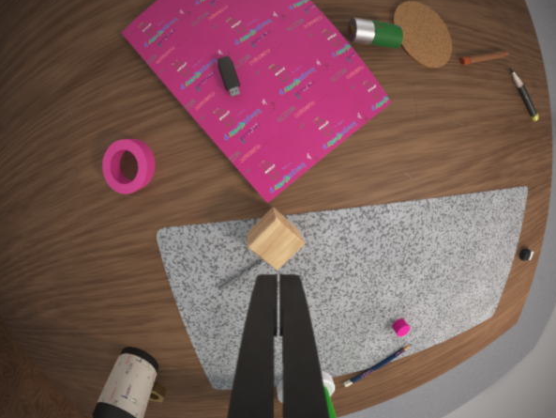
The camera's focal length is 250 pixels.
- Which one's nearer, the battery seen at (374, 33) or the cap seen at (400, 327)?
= battery
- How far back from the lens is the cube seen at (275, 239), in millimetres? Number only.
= 206
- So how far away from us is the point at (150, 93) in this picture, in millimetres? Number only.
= 194
